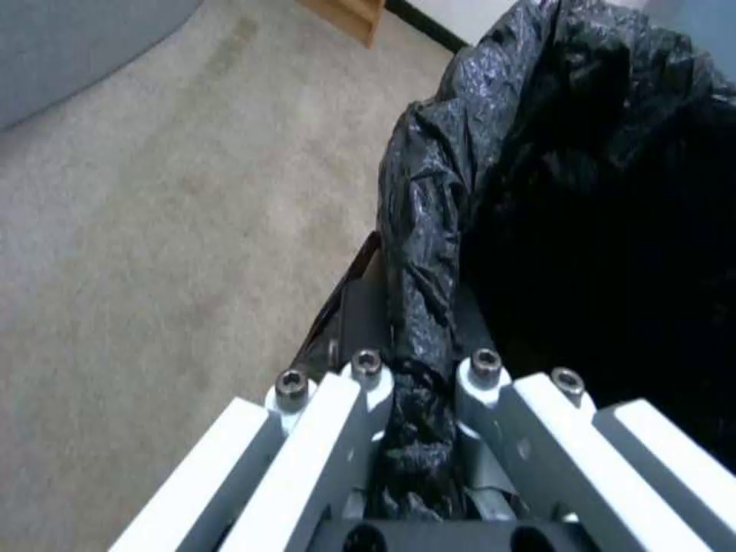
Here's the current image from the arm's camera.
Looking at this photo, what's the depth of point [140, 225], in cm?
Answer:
about 50.9 centimetres
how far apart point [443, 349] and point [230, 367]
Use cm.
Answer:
about 42.3 centimetres
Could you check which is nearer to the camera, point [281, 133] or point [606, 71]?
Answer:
point [606, 71]
